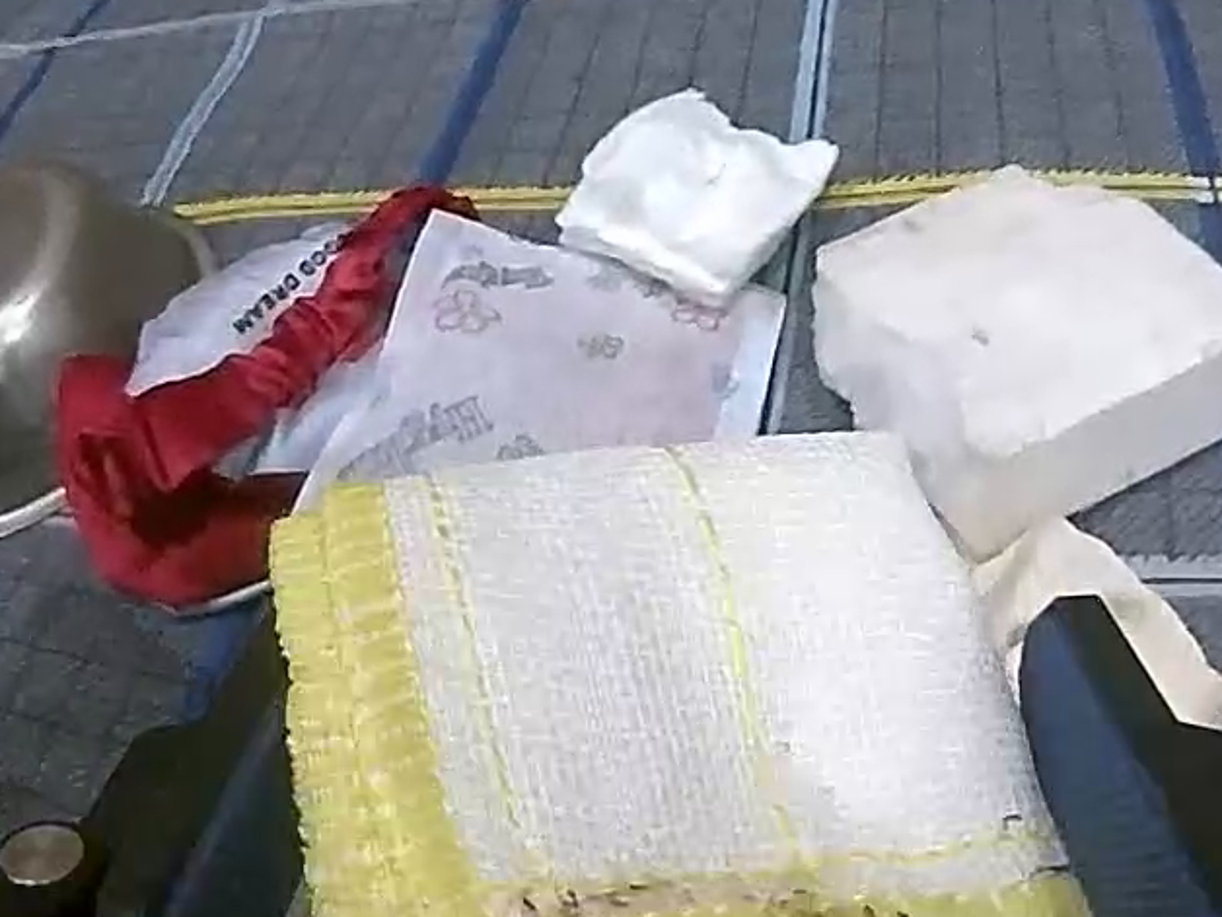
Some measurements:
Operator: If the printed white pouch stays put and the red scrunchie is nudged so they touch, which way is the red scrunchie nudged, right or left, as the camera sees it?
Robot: right
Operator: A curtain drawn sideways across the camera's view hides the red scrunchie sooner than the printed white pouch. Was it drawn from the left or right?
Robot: left
